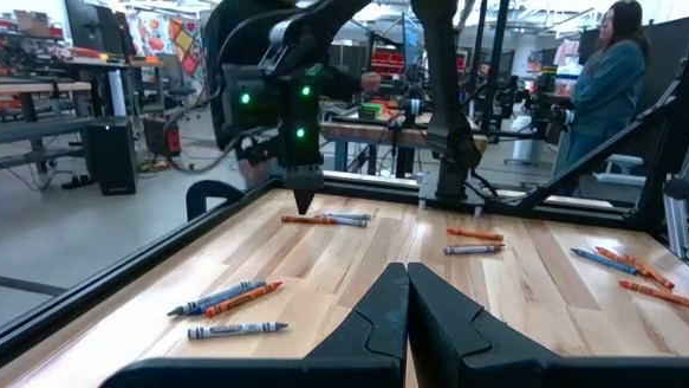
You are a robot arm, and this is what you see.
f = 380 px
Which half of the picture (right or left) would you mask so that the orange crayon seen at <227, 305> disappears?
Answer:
left
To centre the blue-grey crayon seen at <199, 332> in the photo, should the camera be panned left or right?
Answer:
left
